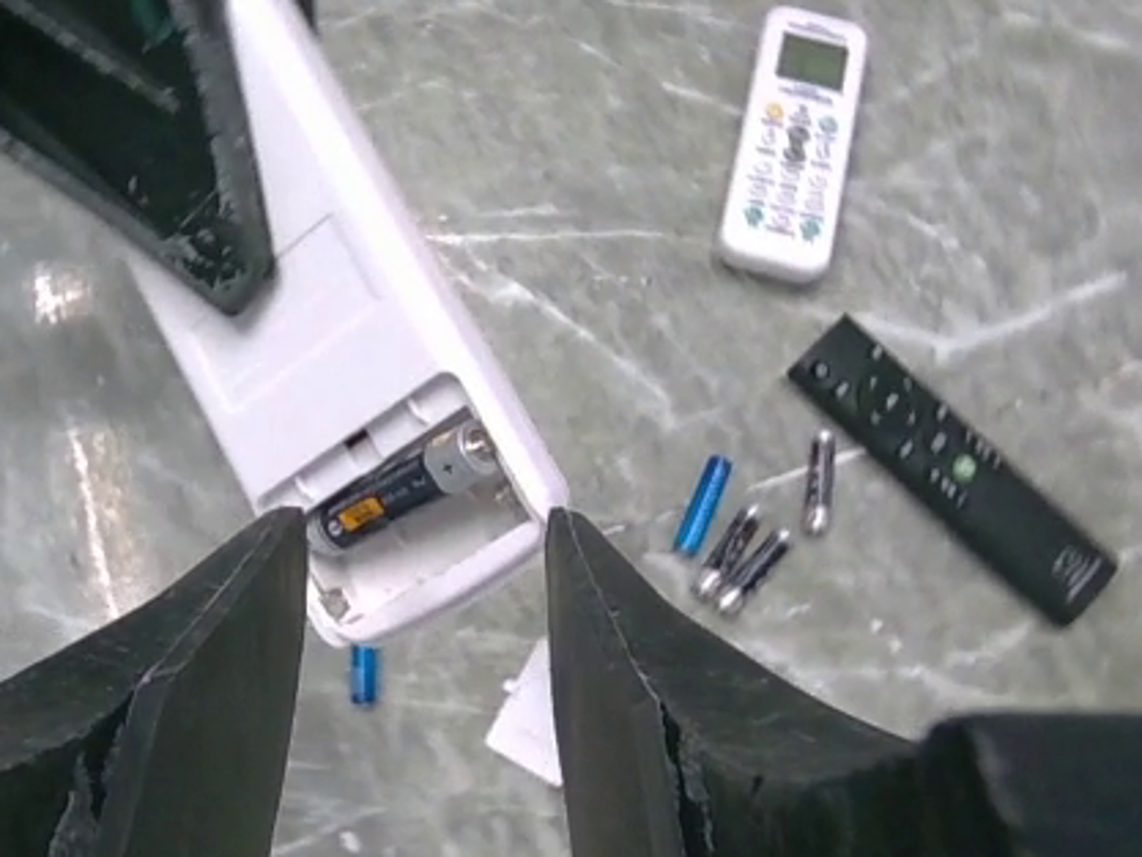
How far apart, point to point, are the small blue battery at <696, 521> and the remote control at <1006, 521>, in centimeters?
12.7 centimetres

How far does the remote control at <1006, 521> extend at its longest, in centimeters?
15.0 centimetres

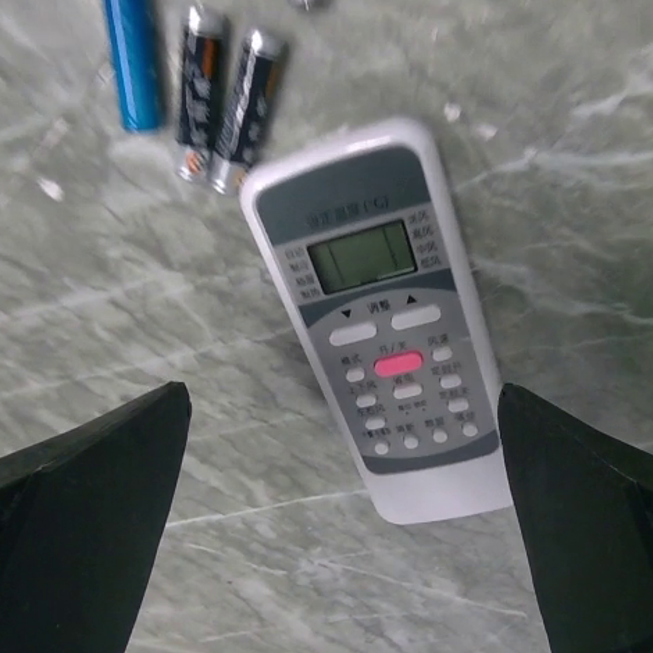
How far apart, point to point, are the white remote control at <350, 216> and the dark battery at <245, 121>, in centimeters?
3.7 centimetres

How far does the dark battery at <245, 121> extend at its longest, in centimeters?
4.3 centimetres

